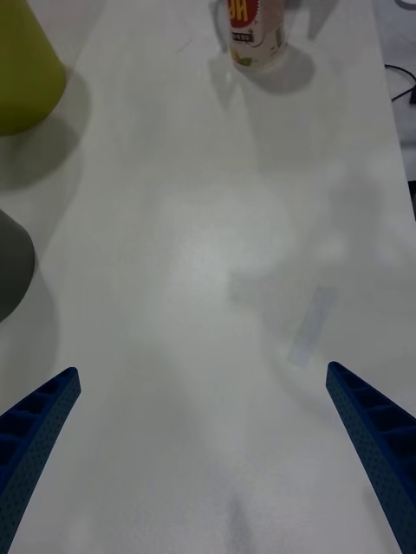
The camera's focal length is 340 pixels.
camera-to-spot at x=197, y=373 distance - 336 millimeters
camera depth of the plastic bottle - 371 millimeters
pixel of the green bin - x=25, y=69
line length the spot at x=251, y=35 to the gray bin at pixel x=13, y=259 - 364 millimeters
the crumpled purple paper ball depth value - not in the image
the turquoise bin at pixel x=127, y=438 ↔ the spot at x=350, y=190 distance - can't see any turquoise bin
